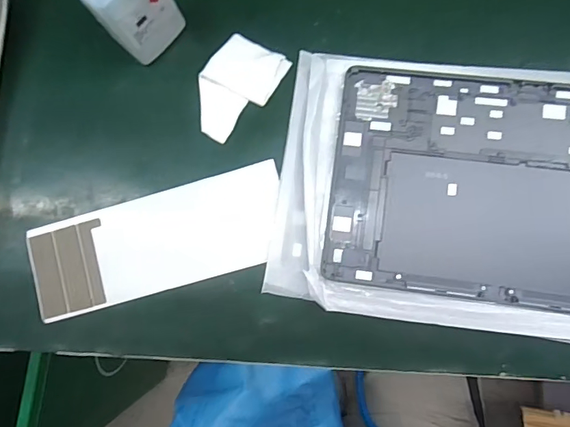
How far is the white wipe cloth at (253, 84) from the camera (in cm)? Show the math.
Edges: (263, 47), (202, 133)
True size ≈ 8.9 cm
Size in the image = √((263 − 202)² + (133 − 47)²) = 105 px
Focal length ≈ 430 px
Depth = focal length × true size / size in the image = 430 × 8.9 / 105 = 36.4 cm
